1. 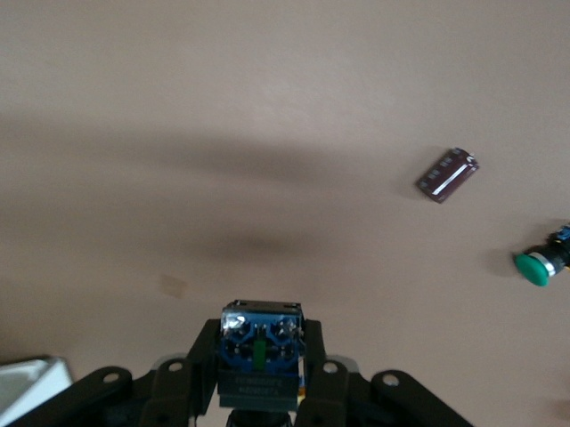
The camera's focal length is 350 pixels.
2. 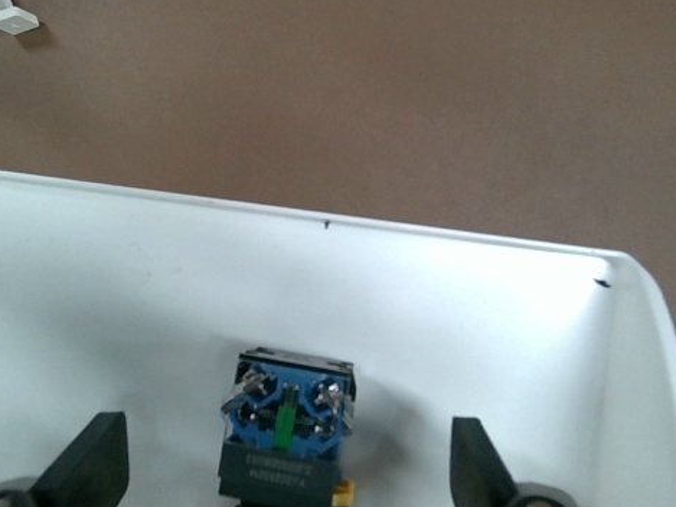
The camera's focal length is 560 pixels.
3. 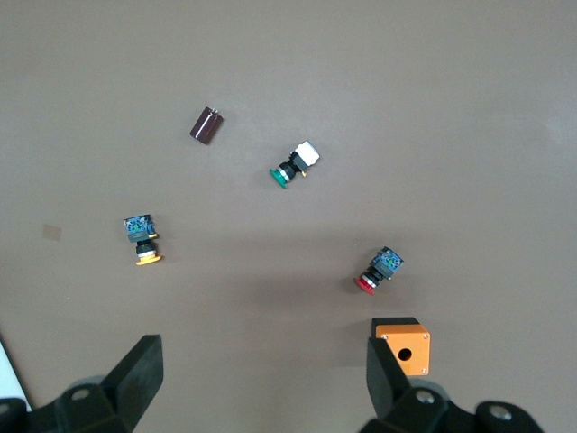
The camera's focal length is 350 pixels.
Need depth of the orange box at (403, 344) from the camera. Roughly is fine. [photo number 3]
546 mm

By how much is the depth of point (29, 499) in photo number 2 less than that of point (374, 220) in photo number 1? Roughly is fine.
258 mm

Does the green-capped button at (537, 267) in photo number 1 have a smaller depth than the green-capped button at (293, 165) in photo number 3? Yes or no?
yes

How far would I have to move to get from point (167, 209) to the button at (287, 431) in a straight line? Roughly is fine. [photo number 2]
90 mm

